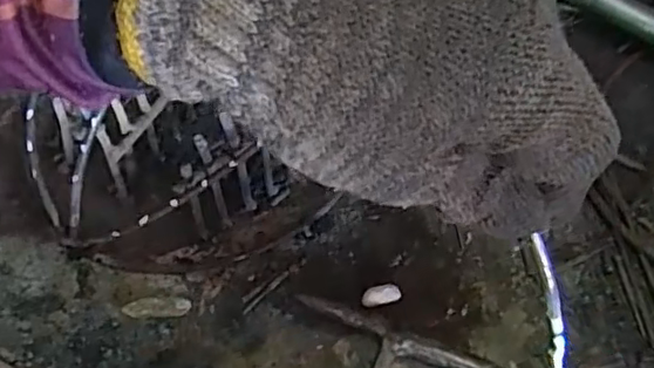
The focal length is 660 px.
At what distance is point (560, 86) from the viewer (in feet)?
0.58

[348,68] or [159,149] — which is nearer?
[348,68]

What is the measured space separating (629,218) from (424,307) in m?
0.15

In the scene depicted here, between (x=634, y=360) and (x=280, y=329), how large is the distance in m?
0.21

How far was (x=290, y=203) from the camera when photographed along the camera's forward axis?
450mm

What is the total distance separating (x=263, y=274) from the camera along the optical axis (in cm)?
41.9

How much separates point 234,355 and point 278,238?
0.08 metres

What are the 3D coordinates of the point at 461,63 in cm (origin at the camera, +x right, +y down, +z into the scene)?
(3.4, -3.1, 16.9)

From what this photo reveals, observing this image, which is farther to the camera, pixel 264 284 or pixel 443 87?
pixel 264 284

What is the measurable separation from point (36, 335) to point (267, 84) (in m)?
0.29

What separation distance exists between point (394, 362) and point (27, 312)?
219 millimetres

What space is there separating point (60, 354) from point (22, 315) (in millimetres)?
36

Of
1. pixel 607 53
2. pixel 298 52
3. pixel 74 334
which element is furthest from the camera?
pixel 607 53

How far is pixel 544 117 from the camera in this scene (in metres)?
0.18

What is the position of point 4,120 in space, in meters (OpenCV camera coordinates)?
(-0.228, -0.045, 0.469)

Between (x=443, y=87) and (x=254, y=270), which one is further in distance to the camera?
(x=254, y=270)

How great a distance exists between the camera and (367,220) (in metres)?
0.45

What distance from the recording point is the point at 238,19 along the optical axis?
16.3 cm

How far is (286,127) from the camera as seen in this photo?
18.0 centimetres

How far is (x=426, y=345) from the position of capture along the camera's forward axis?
386mm

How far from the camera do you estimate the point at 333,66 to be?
0.548 ft

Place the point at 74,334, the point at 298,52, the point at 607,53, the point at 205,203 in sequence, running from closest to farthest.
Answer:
1. the point at 298,52
2. the point at 74,334
3. the point at 205,203
4. the point at 607,53

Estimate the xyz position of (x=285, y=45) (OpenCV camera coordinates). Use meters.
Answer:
(-0.010, -0.035, 0.166)
